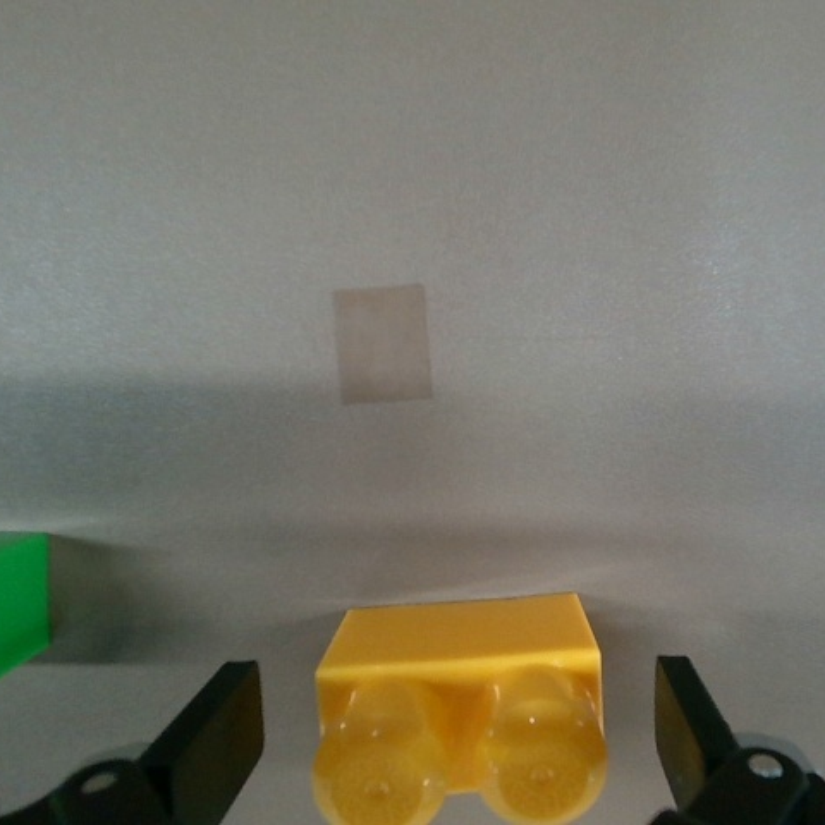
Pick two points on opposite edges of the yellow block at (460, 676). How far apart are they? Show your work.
Real size ≈ 4.6 cm
Edge pixels: (460, 602), (460, 791)
Size in pixels = 791 − 602 = 189 px
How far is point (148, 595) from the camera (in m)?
0.173
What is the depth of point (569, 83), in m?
0.170
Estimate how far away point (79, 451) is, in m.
0.170
